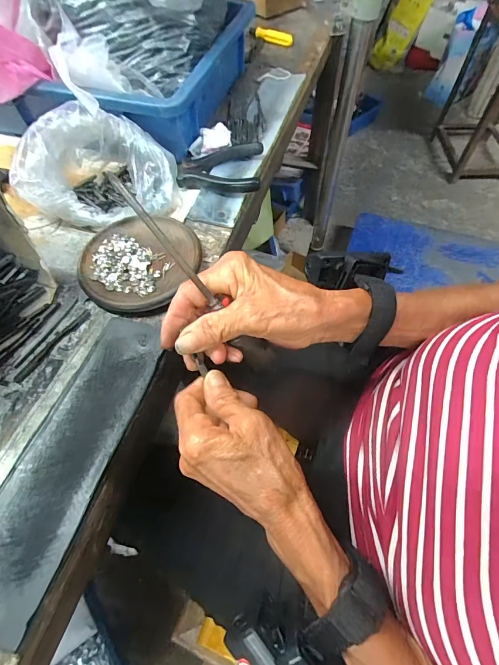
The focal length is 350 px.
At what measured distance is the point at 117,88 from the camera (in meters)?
0.382

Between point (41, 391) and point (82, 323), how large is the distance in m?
0.066

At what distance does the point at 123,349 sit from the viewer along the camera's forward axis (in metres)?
0.284

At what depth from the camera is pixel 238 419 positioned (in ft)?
0.714

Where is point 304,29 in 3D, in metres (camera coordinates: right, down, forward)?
(0.097, -0.535, 0.636)

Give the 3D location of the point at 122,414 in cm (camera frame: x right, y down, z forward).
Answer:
(-9.3, 6.0, 25.5)

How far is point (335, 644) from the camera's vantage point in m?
0.183

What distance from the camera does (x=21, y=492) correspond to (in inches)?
8.91

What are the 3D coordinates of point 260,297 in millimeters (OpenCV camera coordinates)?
(7, -23, 230)

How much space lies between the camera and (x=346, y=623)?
0.598ft

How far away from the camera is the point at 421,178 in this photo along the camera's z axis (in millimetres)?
1422

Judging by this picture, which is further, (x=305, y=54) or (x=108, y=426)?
(x=305, y=54)

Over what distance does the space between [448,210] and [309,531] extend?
1442mm

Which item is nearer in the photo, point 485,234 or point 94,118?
point 94,118

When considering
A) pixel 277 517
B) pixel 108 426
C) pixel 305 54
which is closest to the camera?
pixel 277 517

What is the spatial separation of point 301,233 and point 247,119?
83.1cm

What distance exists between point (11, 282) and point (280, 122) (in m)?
0.378

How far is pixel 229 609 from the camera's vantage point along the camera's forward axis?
1.051 ft

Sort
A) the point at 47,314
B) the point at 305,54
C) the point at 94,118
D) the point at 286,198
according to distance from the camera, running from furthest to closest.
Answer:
the point at 286,198 → the point at 305,54 → the point at 94,118 → the point at 47,314

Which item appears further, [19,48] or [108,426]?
[19,48]

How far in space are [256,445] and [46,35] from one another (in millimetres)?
511

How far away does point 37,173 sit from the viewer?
348 mm

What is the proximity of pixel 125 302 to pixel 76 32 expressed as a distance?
0.312 metres
